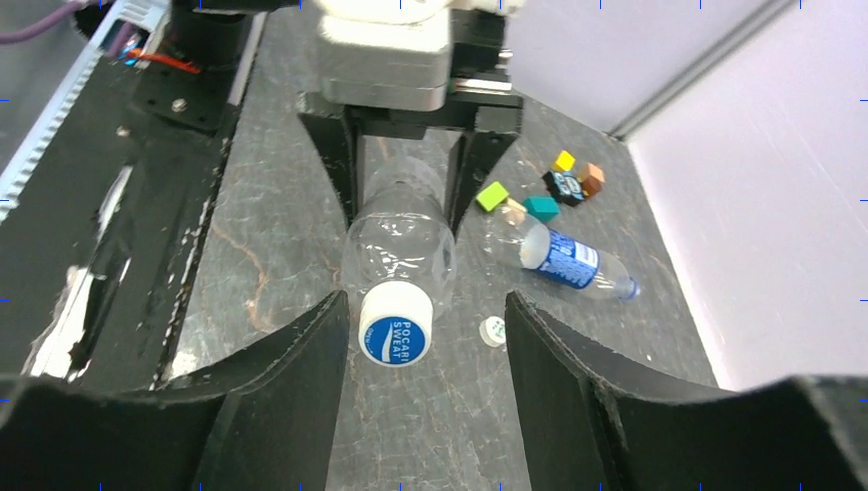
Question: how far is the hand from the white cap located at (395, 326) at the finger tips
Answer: Approx. 29 millimetres.

